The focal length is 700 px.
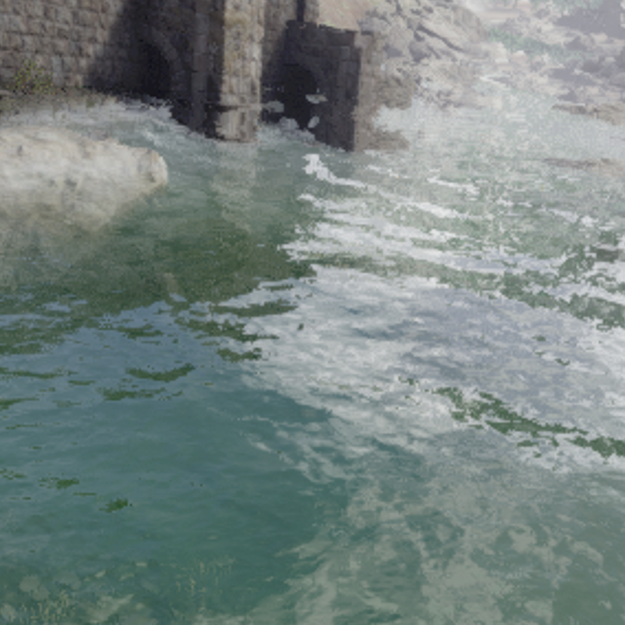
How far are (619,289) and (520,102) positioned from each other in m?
33.8

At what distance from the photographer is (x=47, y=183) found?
1202cm

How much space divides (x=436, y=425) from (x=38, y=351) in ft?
16.0

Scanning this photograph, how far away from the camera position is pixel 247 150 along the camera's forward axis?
66.3ft

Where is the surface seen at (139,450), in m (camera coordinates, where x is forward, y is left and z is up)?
(7.16, 1.74, -1.44)

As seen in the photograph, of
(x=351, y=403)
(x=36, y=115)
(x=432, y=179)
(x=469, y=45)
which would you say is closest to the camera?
(x=351, y=403)

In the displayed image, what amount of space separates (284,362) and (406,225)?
890 centimetres

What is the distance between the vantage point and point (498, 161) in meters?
28.3

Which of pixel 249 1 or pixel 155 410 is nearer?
pixel 155 410

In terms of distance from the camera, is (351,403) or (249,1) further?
(249,1)

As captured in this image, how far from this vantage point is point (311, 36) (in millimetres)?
30323

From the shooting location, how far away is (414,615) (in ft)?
18.1

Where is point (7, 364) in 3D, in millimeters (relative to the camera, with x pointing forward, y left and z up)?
(8169, 3428, -638)

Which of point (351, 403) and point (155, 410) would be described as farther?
point (351, 403)

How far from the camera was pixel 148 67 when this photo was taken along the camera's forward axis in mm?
23897

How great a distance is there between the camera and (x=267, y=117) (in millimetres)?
25980

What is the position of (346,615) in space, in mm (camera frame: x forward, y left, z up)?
(5419, -279, -2456)

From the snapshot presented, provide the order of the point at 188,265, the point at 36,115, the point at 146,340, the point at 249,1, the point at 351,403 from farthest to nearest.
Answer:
the point at 249,1 → the point at 36,115 → the point at 188,265 → the point at 146,340 → the point at 351,403

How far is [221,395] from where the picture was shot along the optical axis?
8.46m

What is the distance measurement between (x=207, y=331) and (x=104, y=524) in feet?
14.0

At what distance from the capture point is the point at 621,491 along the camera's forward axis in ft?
25.1

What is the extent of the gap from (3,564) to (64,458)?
4.65 ft

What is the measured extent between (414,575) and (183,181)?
12.3m
